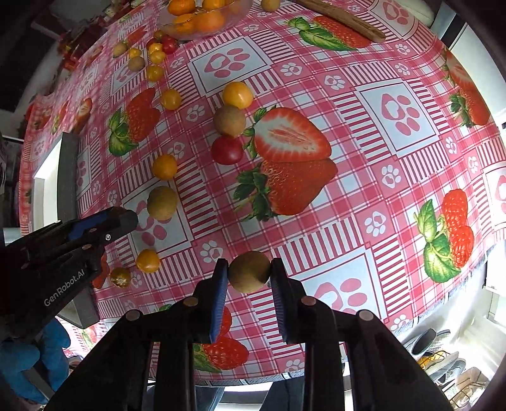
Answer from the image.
Compared with 1 cm, is the red tomato @ (227, 151) wider? True or false? True
On the screen, to get to the round brown fruit @ (248, 270), which vertical direction does the yellow tomato @ (237, 95) need to take? down
On the screen, which way vertically is the round brown fruit @ (248, 270) from the red tomato @ (227, 151)? Up or down? down
